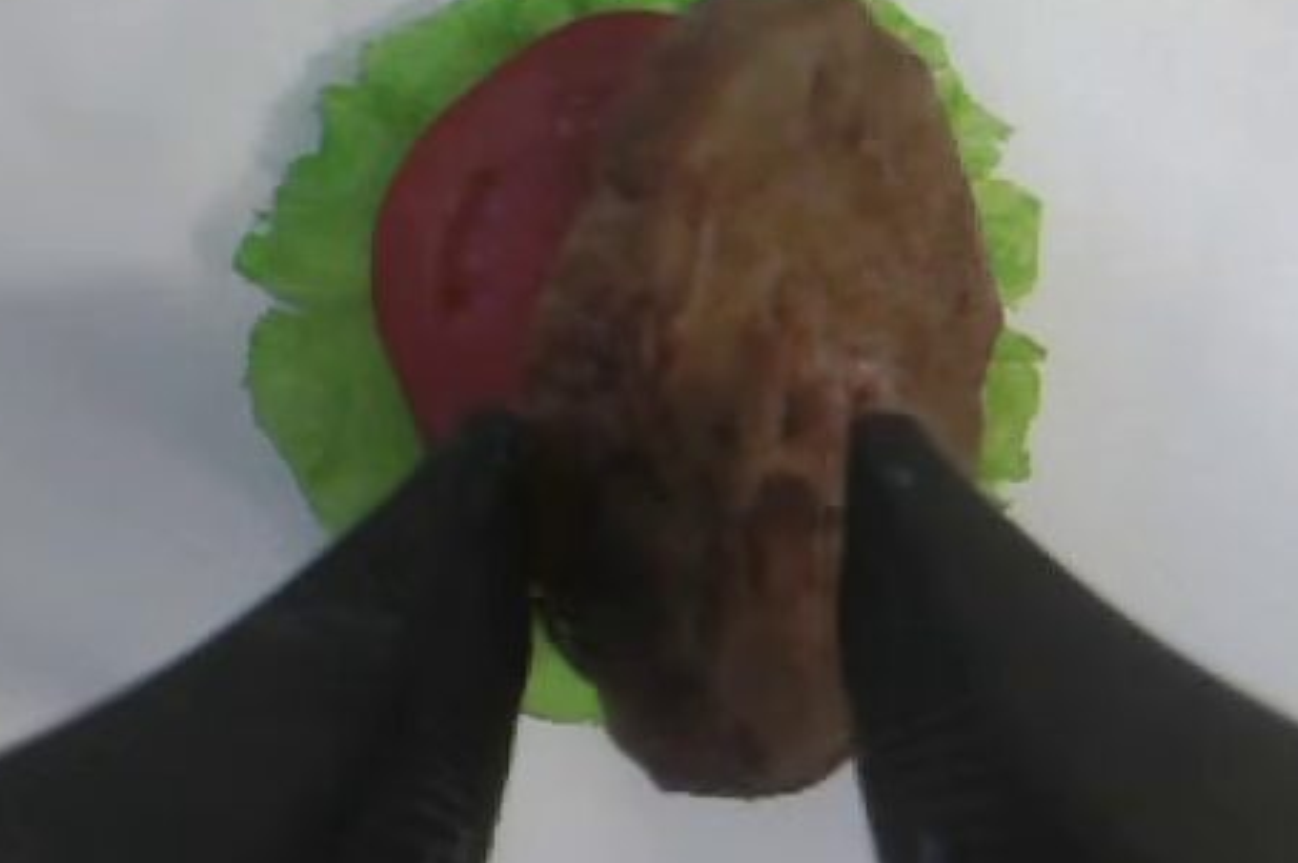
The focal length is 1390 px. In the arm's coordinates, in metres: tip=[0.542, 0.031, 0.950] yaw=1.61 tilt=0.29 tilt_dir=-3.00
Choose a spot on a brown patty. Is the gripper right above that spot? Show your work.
Brown patty: pixel (767, 278)
Spot straight below the gripper: (694, 616)
Offset right in the image ~ 0.006 m
Offset up in the image ~ 0.028 m
Image right, in the arm's axes = (cos(yaw), sin(yaw)) = (cos(1.61), sin(1.61)) = (-0.039, 0.999)
Image up, in the arm's axes = (-sin(yaw), cos(yaw)) = (-0.999, -0.039)
Move = offset right * image right + offset up * image up = 0.006 * (-0.039, 0.999) + 0.028 * (-0.999, -0.039) = (-0.028, 0.005) m
Target = tip + move = (0.542, 0.031) + (-0.028, 0.005) = (0.514, 0.036) m
Length of the move = sqrt((-0.028)**2 + 0.005**2) = 0.028 m
Lined up (within 0.02 m)? 0.028 >= 0.02, so no
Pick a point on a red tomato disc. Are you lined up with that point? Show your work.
Red tomato disc: pixel (476, 212)
Spot straight below the gripper: (694, 616)
Offset right in the image ~ -0.034 m
Offset up in the image ~ 0.028 m
Image right, in the arm's axes = (cos(yaw), sin(yaw)) = (cos(1.61), sin(1.61)) = (-0.039, 0.999)
Image up, in the arm's axes = (-sin(yaw), cos(yaw)) = (-0.999, -0.039)
Move = offset right * image right + offset up * image up = -0.034 * (-0.039, 0.999) + 0.028 * (-0.999, -0.039) = (-0.027, -0.035) m
Target = tip + move = (0.542, 0.031) + (-0.027, -0.035) = (0.515, -0.004) m
Length of the move = sqrt((-0.027)**2 + (-0.035)**2) = 0.044 m
Lined up (within 0.02 m)? 0.044 >= 0.02, so no
